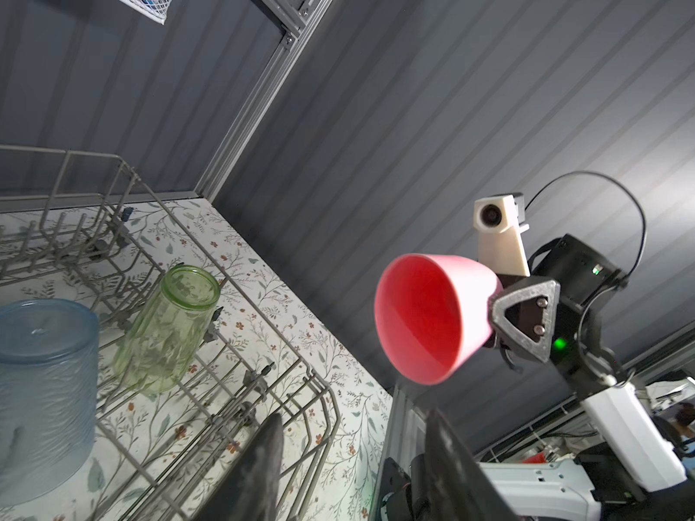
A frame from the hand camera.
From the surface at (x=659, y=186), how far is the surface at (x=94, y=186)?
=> Roughly 106.6 cm.
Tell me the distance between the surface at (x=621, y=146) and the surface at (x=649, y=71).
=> The distance is about 11.9 cm.
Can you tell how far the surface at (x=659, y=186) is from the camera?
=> I'd estimate 54.1 cm.
